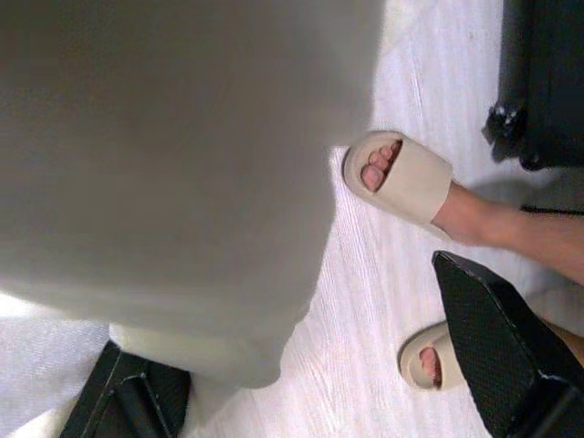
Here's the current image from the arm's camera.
Prompt: The spot at (x=505, y=359) or the spot at (x=347, y=213): which one is nearer the camera?
Response: The spot at (x=505, y=359).

Prompt: Is the spot at (x=500, y=152) out past 10 inches from the camera? True or false?
Response: True.

Prompt: Depth of the spot at (x=386, y=422) from the viewer?
Response: 24.5 inches.

Prompt: Please estimate how far the spot at (x=500, y=152) lies from the spot at (x=96, y=383).
Response: 25.7 inches.

